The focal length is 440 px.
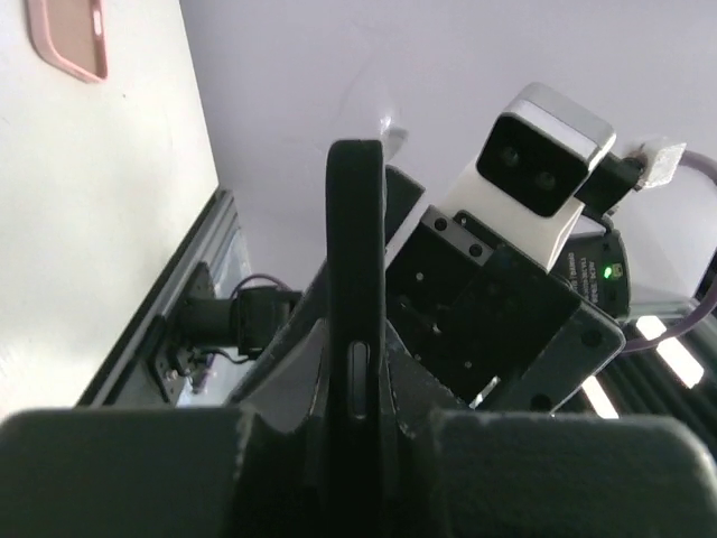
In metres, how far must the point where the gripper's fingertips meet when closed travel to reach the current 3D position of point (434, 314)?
0.07

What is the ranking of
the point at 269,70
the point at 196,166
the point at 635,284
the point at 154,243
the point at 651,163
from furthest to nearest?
the point at 635,284 > the point at 269,70 > the point at 196,166 > the point at 154,243 > the point at 651,163

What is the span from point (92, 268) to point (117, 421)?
395 mm

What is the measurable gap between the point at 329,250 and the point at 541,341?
0.437 feet

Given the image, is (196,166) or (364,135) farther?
(364,135)

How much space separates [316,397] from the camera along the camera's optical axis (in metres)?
0.08

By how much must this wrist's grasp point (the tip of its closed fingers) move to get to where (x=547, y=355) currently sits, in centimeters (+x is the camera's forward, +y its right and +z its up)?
(3.5, 8.0, -1.7)

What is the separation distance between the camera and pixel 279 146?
2.382 ft

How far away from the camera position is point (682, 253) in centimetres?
85.5

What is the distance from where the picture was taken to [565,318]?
187mm

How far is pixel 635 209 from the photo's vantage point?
795mm

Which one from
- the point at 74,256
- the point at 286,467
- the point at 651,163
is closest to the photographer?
the point at 286,467

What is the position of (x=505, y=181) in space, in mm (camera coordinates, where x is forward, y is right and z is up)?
(204, 67, 44)

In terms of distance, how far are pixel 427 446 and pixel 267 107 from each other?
2.386ft

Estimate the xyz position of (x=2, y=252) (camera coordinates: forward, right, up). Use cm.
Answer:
(27.5, -22.7, 1.5)

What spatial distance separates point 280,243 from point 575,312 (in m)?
0.70

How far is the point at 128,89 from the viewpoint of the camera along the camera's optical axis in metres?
0.43

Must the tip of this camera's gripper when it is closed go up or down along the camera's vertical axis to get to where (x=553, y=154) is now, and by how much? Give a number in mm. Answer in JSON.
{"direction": "up", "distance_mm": 67}

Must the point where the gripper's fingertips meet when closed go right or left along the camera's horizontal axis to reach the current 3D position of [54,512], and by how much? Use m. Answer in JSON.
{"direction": "left", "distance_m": 0.019}

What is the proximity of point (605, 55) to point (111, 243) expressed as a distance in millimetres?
716

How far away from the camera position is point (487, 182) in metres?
0.21

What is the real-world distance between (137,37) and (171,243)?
222 mm

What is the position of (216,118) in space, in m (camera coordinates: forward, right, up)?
(0.694, -0.230, 0.250)

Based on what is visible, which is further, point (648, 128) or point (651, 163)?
point (648, 128)

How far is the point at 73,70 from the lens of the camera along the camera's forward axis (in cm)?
33.4

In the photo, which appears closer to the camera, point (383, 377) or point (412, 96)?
point (383, 377)

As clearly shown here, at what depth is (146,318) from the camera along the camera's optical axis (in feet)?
1.50
